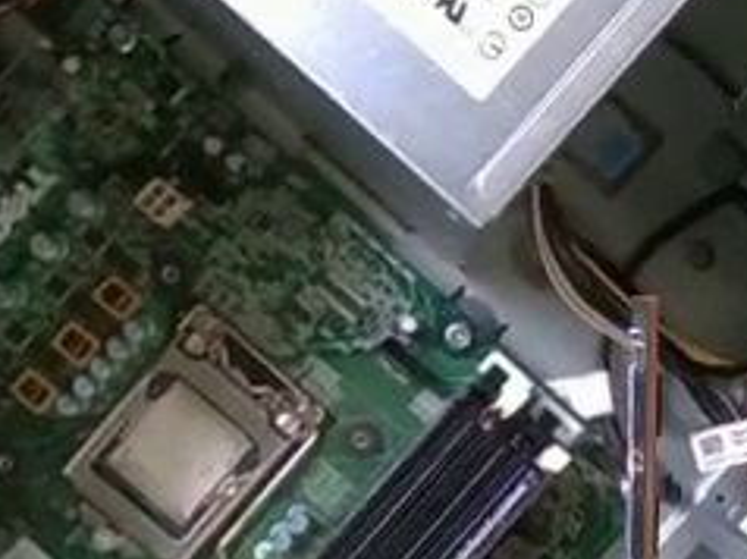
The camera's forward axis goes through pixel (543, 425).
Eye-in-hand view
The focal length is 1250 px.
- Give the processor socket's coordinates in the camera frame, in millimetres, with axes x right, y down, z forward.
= [-99, 1, 370]
